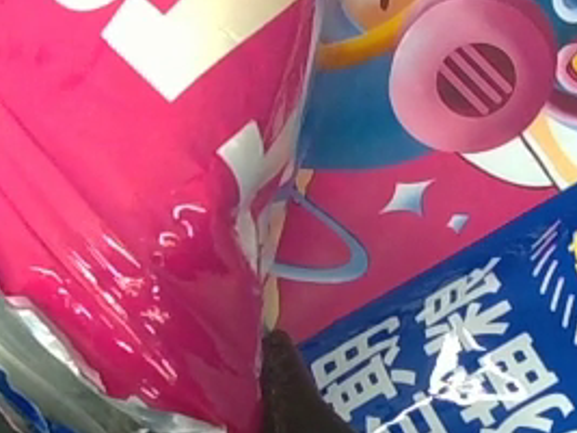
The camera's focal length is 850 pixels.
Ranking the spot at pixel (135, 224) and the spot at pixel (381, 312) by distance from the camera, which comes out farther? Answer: spot at pixel (381, 312)
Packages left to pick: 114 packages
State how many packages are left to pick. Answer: There are 114 packages left to pick.
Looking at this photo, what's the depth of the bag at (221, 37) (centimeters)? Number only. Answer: 9.2
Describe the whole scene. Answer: This is a close-up of brightly coloured, glossy packaging. A shiny, crinkled pink plastic bag fills the left side, with a blue surface printed with white Chinese characters at the lower right. Behind them is a colourful cartoon-like illustration in pink, blue and yellow.
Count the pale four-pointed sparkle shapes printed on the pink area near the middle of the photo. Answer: Two
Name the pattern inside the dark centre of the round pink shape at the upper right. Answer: Stripes
